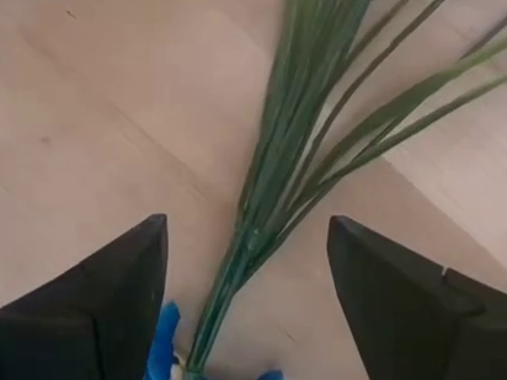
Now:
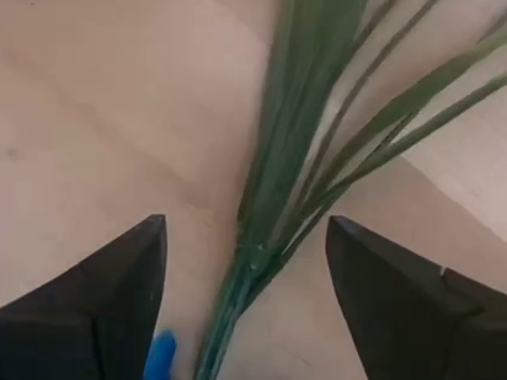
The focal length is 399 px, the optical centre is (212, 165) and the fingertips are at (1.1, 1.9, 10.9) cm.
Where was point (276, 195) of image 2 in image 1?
[273, 187]
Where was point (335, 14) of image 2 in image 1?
[331, 31]
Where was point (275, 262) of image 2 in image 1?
[270, 245]
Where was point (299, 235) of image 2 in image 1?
[293, 221]
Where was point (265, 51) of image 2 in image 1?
[267, 60]
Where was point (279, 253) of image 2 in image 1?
[274, 237]
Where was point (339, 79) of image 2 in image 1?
[333, 87]
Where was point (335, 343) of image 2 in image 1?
[324, 323]
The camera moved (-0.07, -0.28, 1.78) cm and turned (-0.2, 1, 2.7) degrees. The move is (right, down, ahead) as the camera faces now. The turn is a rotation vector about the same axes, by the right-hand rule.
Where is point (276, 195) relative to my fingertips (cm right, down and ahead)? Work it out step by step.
In image 1: (273, 187)
Lens distortion: small
Corrected for the turn = (273, 187) rotated by (0.2, -1, -2.7) degrees = (267, 183)
Shift in y = 183 - 195 = -12 px
Pixels from centre = 183 - 165 = 18 px
Depth = (focal length × move down - pixels from centre × move ahead) / shift = (399 × (-0.28) - 18 × 1.78) / (-12) = (-111.72 - 32.04) / (-12) = -143.76 / (-12) = 12.0 cm
Right of the camera = (x - centre x) × depth / focal length = (276 - 212) × 12.0 / 399 = 1.9 cm
Down from the camera = (y - centre y) × depth / focal length = (195 - 165) × 12.0 / 399 = 0.9 cm
Offset = (right, down, depth) - fingertips = (1.9, 0.9, 12.0) - (1.1, 1.9, 10.9) = (0.8, -1.0, 1.1) cm
Would the fingertips close on that exact spot? maybe
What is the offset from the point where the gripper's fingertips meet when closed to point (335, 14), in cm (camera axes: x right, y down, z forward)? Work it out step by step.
In image 1: (331, 31)
Lens distortion: small
Corrected for the turn = (331, 31) rotated by (0.2, -1, -2.7) degrees = (317, 25)
Shift in x = 317 - 335 = -18 px
Pixels from centre = 317 - 212 = 105 px
Depth = (focal length × move right - pixels from centre × move ahead) / shift = (399 × (-0.07) - 105 × 1.78) / (-18) = (-27.93 - 186.9) / (-18) = -214.83 / (-18) = 11.9 cm
Right of the camera = (x - centre x) × depth / focal length = (335 - 212) × 11.9 / 399 = 3.7 cm
Down from the camera = (y - centre y) × depth / focal length = (14 - 165) × 11.9 / 399 = -4.5 cm
Offset = (right, down, depth) - fingertips = (3.7, -4.5, 11.9) - (1.1, 1.9, 10.9) = (2.6, -6.4, 1.0) cm
Would the fingertips close on that exact spot? no
